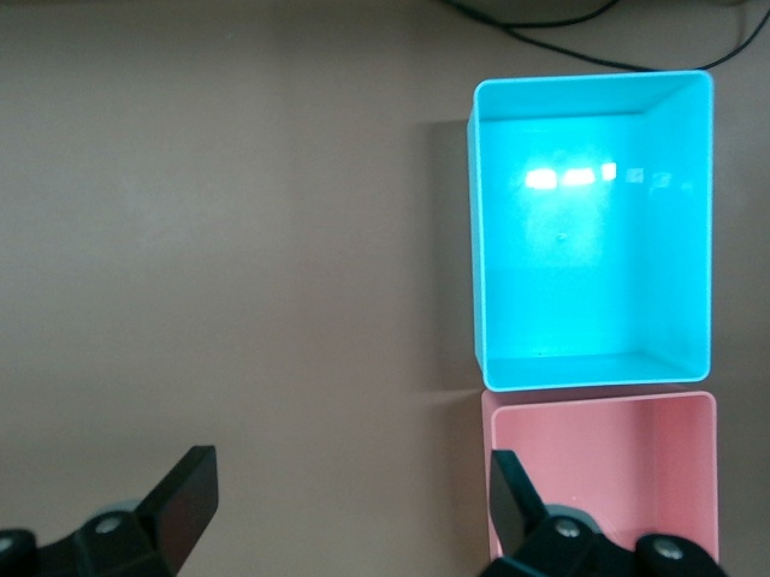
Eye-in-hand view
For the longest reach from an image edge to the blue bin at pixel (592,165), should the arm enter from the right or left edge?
left
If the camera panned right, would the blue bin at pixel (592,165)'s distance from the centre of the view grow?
no
